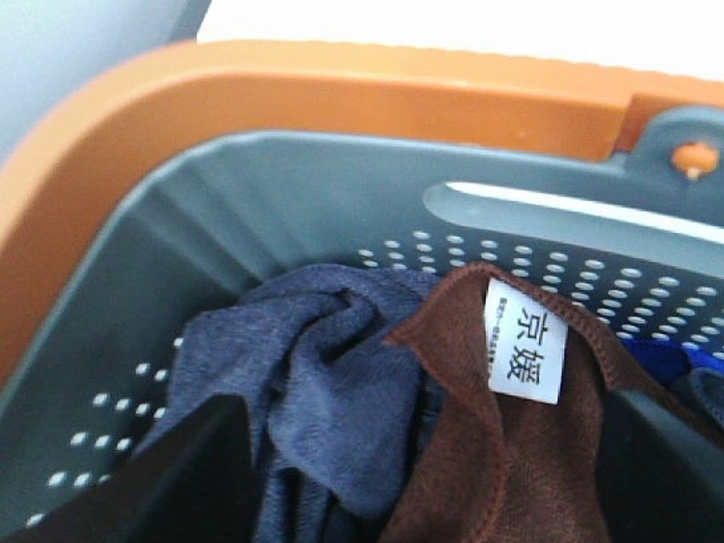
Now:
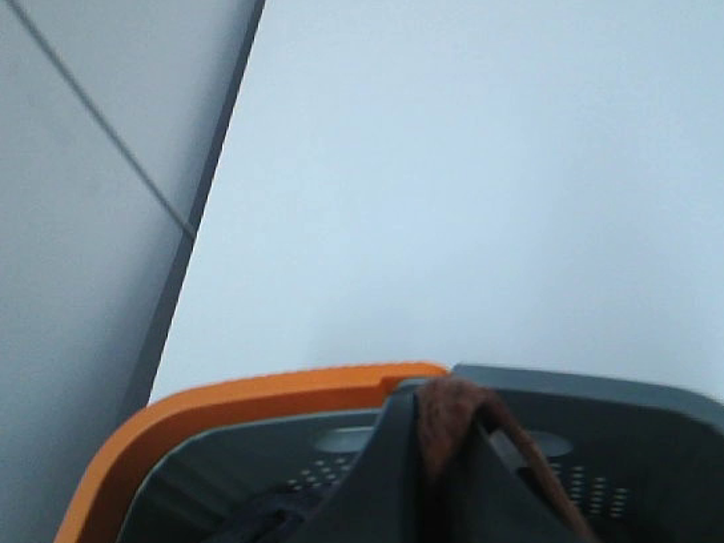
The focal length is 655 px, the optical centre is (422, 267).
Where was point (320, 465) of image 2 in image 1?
[419, 237]
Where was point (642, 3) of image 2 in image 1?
out of view
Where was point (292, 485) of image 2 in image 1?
[364, 257]
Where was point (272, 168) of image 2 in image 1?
out of view
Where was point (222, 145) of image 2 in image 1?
out of view
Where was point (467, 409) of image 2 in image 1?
on the gripper
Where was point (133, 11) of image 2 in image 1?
out of view
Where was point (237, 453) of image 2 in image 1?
[299, 185]
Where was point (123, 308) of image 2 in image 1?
out of view
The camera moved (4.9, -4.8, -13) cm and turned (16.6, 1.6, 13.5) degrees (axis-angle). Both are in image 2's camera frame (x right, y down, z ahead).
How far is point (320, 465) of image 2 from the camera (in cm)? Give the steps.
Same point in image 1: (419, 237)
Lens distortion: small
Without the rotation = (419, 237) rotated by (-16.6, -1.6, -13.5) degrees = (416, 432)
Shift in x = 416 - 320 = 96 px
Pixels from centre = 416 - 422 = -6 px
Depth = (focal length * move right - pixels from centre * move ahead) / shift = (655 * 4.9 - (-6) * (-13)) / 96 = (3209.5 - 78) / 96 = 3131.5 / 96 = 32.6 cm
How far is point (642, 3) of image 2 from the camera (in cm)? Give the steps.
Same point in image 1: out of view, so can't triangulate
Depth: about 63.3 cm
